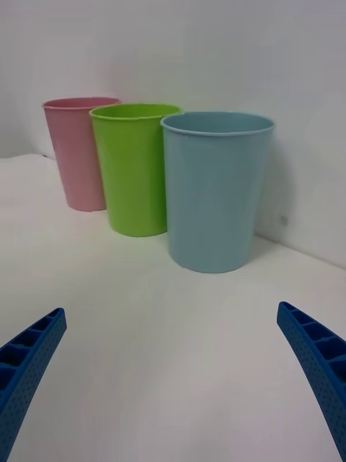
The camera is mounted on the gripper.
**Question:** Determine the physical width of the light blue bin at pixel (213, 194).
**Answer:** 0.141 m

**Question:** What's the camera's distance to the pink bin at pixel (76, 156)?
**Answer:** 0.581 m

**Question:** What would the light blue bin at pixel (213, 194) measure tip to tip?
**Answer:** 0.268 m

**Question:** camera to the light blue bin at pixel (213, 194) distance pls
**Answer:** 0.388 m

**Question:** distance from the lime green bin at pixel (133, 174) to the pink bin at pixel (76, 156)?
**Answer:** 0.170 m

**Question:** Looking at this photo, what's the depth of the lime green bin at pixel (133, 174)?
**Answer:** 0.488 m

